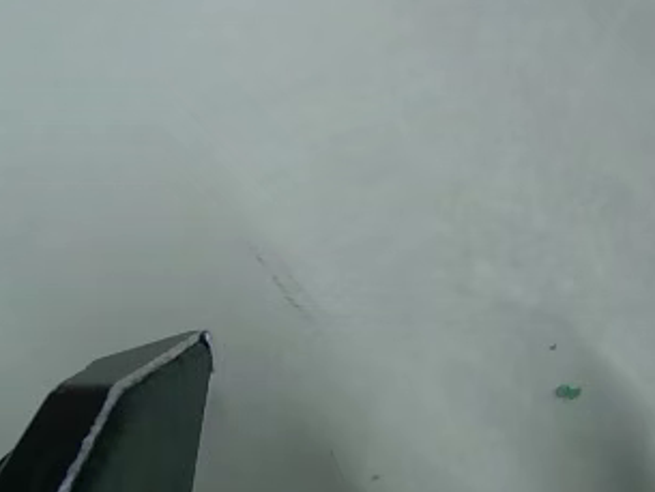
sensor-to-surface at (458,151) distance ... 0.163 m.
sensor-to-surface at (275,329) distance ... 0.142 m.
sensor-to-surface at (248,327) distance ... 0.142 m.
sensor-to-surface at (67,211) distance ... 0.152 m.
